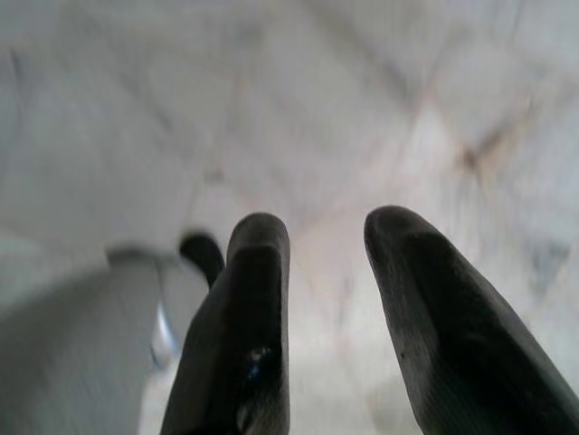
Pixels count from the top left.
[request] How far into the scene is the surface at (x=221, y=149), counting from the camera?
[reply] 63.4 centimeters
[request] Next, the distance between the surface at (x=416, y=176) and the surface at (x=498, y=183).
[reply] 16.1 centimeters
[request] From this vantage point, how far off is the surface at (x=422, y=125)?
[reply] 66.9 centimeters
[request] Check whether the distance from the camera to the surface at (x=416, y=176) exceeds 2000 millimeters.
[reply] Nope
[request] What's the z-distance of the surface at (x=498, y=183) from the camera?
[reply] 68.3 centimeters
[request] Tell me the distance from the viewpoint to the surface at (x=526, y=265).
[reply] 69.2 centimeters
